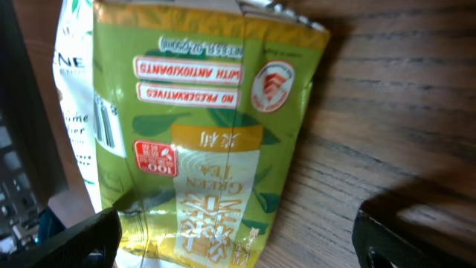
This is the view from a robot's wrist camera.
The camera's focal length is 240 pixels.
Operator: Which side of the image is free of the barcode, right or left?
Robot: right
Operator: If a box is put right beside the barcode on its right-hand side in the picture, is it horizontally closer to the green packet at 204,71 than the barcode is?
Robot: yes
